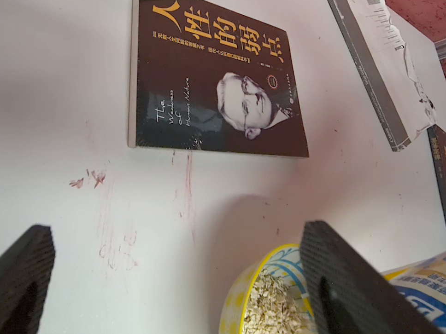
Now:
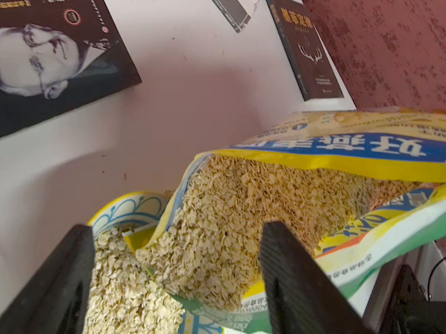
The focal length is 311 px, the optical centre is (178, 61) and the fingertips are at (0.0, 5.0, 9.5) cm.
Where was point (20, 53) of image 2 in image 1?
[237, 95]
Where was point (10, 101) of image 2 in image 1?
[225, 127]
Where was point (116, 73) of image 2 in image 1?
[292, 140]
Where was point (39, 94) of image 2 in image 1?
[242, 131]
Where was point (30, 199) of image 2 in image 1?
[218, 209]
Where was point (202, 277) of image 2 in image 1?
out of view
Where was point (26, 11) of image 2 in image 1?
[247, 66]
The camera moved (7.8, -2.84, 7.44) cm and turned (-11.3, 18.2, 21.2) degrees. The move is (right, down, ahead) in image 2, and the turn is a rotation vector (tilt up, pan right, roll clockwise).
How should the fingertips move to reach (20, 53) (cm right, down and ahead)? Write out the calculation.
Match in image 1: (237, 95)
Lens distortion: small
Without the rotation = (237, 95) rotated by (11.3, -18.2, -21.2) degrees = (136, 29)
Shift in x = 136 − 20 = 116 px
Pixels from centre = 136 − 178 = -42 px
Depth = (focal length × move right − pixels from centre × move ahead) ÷ shift = (311 × 7.8 − (-42) × 7.44) ÷ 116 = (2425.8 − (-312.48)) ÷ 116 = 2738.28 ÷ 116 = 23.6 cm
Right of the camera = (x − centre x) × depth ÷ focal length = (20 − 178) × 23.6 ÷ 311 = -12.0 cm
Down from the camera = (y − centre y) × depth ÷ focal length = (53 − 61) × 23.6 ÷ 311 = -0.6 cm
From the fingertips = (right, down, depth) − fingertips = (-12.0, -0.6, 23.6) − (0.0, 5.0, 9.5) = (-12.0, -5.6, 14.1) cm
Would closing now pinch that exact spot? no
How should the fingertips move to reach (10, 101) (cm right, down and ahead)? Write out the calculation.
Match in image 1: (225, 127)
Lens distortion: small
Without the rotation = (225, 127) rotated by (11.3, -18.2, -21.2) degrees = (136, 63)
Shift in x = 136 − 10 = 126 px
Pixels from centre = 136 − 178 = -42 px
Depth = (focal length × move right − pixels from centre × move ahead) ÷ shift = (311 × 7.8 − (-42) × 7.44) ÷ 126 = (2425.8 − (-312.48)) ÷ 126 = 2738.28 ÷ 126 = 21.7 cm
Right of the camera ≈ -11.7 cm
Down from the camera ≈ 2.6 cm
From the fingertips = (right, down, depth) − fingertips = (-11.7, 2.6, 21.7) − (0.0, 5.0, 9.5) = (-11.7, -2.4, 12.2) cm
Would closing now pinch that exact spot? no
